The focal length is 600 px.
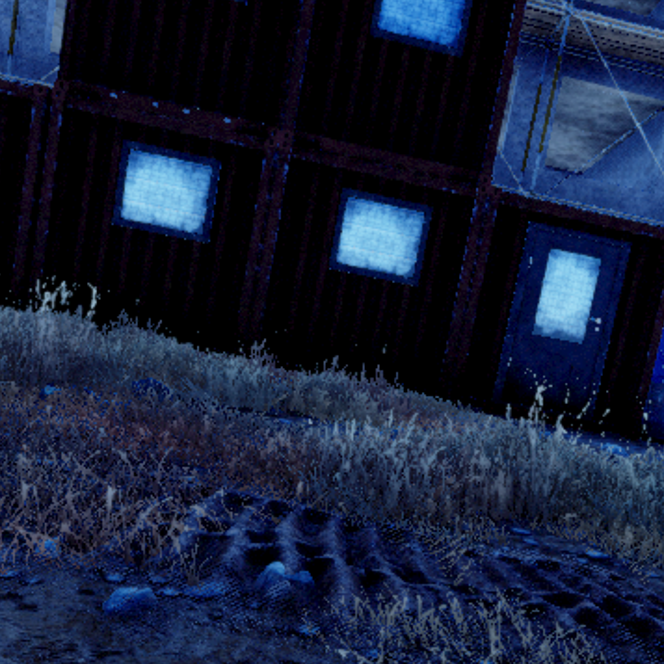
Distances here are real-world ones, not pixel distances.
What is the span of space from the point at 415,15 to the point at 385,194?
6.48 feet

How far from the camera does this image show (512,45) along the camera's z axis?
7.02m

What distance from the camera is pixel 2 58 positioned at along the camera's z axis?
1580cm

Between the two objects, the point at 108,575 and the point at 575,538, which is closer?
the point at 108,575

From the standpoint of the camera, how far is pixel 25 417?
2.63 m

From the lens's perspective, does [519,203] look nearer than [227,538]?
No

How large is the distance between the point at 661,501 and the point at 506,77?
19.1 ft

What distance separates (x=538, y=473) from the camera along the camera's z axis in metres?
2.44

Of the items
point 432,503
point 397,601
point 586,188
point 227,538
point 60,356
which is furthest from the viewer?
point 586,188

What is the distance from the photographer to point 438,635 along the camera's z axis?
4.29 ft

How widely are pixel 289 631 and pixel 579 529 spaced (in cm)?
153

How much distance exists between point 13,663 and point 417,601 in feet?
2.83

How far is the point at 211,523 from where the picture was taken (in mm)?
1757

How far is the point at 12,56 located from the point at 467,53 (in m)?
12.4

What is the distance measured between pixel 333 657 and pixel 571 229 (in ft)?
22.3

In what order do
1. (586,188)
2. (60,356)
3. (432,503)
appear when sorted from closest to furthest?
(432,503)
(60,356)
(586,188)

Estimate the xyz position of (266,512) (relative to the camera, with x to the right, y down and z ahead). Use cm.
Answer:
(-21, 61, 198)

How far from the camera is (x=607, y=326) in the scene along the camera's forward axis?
6958mm

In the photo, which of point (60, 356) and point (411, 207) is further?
point (411, 207)

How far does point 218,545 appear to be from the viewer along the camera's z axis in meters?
1.62

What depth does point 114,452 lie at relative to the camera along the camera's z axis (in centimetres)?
226

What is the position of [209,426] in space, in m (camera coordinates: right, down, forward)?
(-0.59, 0.49, 3.03)

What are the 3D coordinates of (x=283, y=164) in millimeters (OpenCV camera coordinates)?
(-479, -1833, 7194)
